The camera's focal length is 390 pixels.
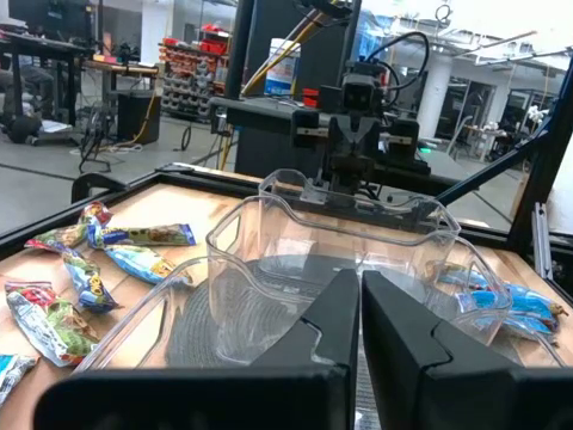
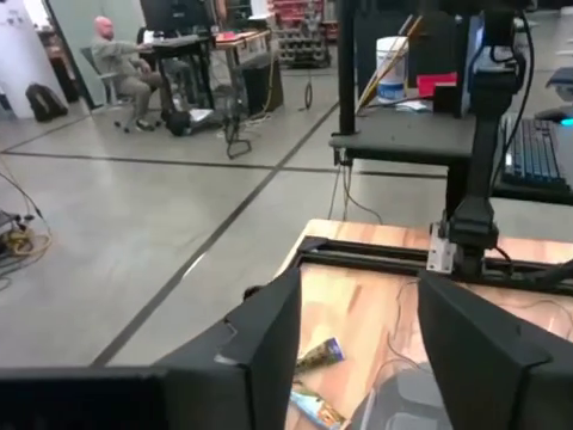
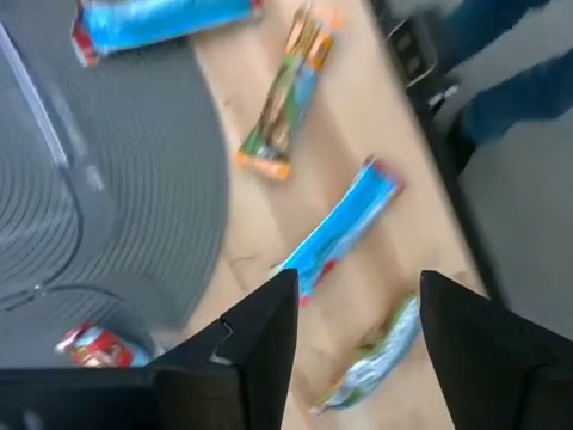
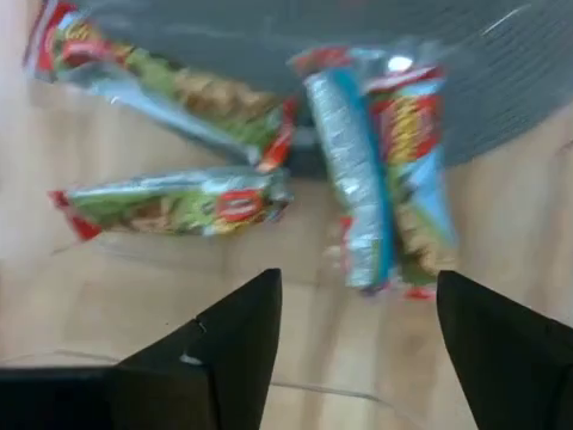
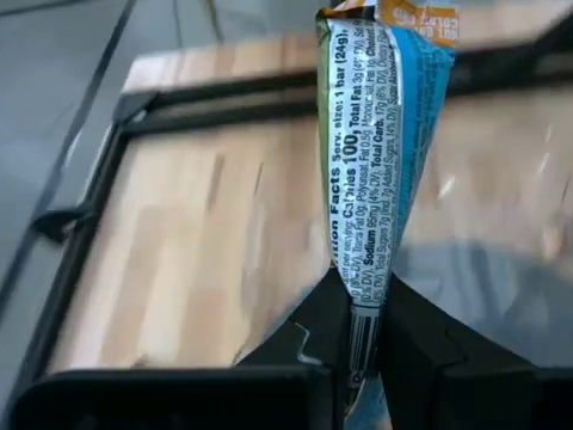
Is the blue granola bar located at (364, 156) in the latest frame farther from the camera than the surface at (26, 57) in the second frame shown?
No

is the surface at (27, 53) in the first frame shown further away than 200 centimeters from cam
Yes

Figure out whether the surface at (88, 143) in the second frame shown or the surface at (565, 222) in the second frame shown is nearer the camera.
The surface at (565, 222) in the second frame shown

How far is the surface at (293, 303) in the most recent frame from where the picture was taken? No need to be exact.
38 centimeters

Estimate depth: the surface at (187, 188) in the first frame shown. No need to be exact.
65 centimeters

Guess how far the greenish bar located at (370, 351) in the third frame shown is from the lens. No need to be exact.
29 centimeters

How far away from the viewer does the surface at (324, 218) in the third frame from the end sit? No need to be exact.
31 centimeters

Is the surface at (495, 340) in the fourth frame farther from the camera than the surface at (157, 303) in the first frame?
No

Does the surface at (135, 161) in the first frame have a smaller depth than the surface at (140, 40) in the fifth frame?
No

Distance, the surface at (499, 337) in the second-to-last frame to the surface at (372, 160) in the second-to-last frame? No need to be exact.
13 centimeters

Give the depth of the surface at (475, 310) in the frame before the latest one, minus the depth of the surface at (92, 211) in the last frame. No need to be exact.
-41 centimeters

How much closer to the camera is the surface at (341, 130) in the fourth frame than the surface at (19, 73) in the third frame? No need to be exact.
9 centimeters

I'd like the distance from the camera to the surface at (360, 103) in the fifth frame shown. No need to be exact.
8 centimeters

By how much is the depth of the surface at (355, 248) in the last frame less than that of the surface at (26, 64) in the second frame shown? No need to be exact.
479 centimeters

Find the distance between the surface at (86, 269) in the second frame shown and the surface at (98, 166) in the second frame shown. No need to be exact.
173 centimeters

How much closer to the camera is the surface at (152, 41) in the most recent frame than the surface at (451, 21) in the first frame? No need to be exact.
110 centimeters

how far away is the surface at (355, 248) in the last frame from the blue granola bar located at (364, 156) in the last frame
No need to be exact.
2 centimeters

